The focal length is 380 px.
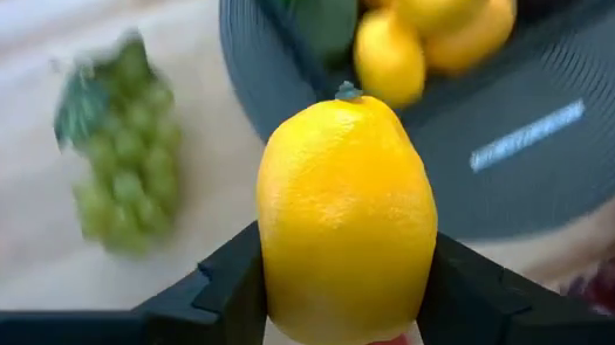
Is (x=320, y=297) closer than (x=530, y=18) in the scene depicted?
Yes

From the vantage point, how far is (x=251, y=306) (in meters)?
0.078

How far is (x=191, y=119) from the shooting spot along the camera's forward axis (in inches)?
11.16

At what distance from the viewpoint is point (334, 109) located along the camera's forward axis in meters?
0.089

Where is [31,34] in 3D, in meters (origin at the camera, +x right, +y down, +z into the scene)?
(-0.216, -0.108, 0.294)

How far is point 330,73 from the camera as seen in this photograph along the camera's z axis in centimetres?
27.4

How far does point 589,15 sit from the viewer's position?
0.974ft

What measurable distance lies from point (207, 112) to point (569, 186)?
0.272 m

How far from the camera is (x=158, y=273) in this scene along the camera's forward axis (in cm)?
26.5

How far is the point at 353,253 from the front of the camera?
8.0 cm

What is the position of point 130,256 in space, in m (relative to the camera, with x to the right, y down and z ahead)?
(-0.125, 0.059, 0.267)

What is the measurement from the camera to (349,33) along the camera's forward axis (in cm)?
25.7

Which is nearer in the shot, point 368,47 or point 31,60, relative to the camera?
point 368,47

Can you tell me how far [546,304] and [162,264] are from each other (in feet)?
0.827

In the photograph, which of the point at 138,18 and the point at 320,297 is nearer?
the point at 320,297

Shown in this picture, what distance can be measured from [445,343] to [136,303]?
242 mm

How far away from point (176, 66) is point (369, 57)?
0.148 meters
